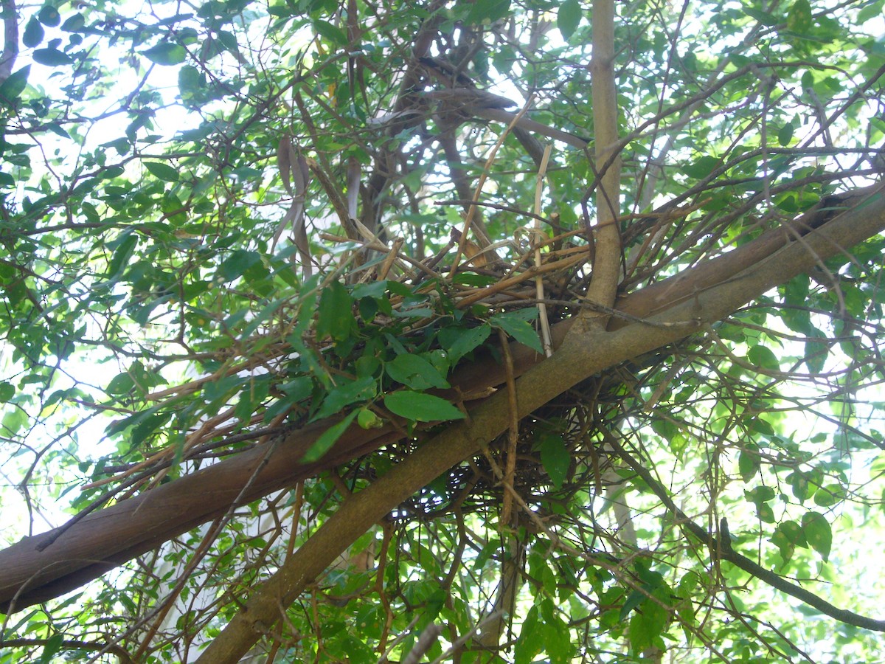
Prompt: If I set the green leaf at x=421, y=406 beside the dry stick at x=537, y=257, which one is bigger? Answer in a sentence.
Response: That's the dry stick.

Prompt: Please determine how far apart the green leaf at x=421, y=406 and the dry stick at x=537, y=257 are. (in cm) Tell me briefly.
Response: Just about 23.2 cm.

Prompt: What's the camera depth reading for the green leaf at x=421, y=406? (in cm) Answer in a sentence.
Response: It's about 80.3 cm away.

